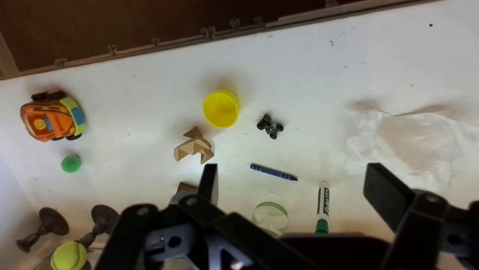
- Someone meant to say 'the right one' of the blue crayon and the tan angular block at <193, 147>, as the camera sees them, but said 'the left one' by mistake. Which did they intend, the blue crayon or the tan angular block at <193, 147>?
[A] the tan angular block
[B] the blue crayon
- [B] the blue crayon
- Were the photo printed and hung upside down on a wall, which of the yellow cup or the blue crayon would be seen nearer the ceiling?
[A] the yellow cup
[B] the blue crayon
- [B] the blue crayon
